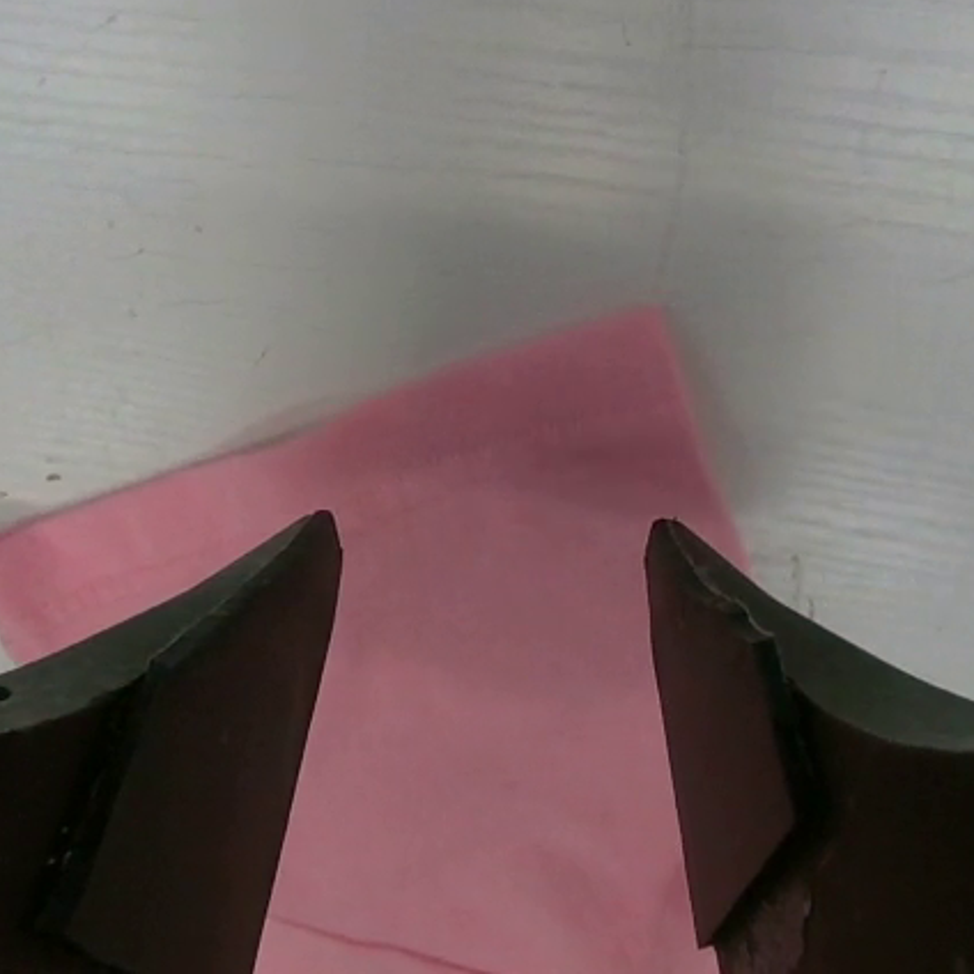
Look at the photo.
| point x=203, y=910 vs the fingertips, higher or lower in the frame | lower |
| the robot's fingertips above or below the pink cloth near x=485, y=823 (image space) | above |
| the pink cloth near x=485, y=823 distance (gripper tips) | 3.8 inches |
